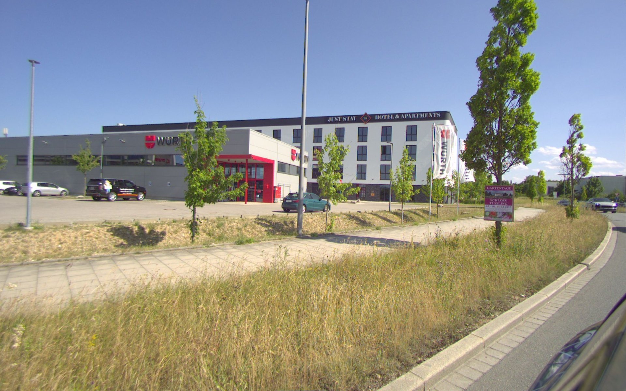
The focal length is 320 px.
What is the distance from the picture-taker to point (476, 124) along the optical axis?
8.42m

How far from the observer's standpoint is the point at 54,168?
3799cm

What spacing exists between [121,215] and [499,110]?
1705cm

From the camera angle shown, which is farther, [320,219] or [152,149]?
[152,149]

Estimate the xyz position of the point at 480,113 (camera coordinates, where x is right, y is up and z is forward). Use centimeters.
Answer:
(463, 203, 871)

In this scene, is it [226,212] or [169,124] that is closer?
[226,212]

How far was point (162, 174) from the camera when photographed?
3292 centimetres

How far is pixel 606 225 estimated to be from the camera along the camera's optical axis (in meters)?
14.9

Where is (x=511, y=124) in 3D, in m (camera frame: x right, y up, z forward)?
(4.80, 1.52, 7.65)

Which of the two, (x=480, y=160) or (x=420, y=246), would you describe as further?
(x=480, y=160)

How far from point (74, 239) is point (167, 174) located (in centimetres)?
2192

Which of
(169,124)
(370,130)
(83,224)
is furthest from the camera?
(169,124)

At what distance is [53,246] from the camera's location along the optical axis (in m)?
11.3

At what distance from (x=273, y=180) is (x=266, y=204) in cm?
533

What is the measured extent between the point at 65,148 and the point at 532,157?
45101 millimetres

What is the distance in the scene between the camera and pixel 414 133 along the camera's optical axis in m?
53.5

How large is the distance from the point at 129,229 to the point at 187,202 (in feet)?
11.2

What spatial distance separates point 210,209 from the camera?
73.0 ft

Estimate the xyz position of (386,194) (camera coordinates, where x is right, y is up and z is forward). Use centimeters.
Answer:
(1312, -39, 5490)

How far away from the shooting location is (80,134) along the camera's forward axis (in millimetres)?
36768

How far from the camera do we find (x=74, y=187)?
36938mm

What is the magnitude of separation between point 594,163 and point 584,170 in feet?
1.59

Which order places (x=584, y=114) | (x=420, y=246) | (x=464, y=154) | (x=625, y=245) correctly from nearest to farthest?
(x=420, y=246) → (x=464, y=154) → (x=625, y=245) → (x=584, y=114)
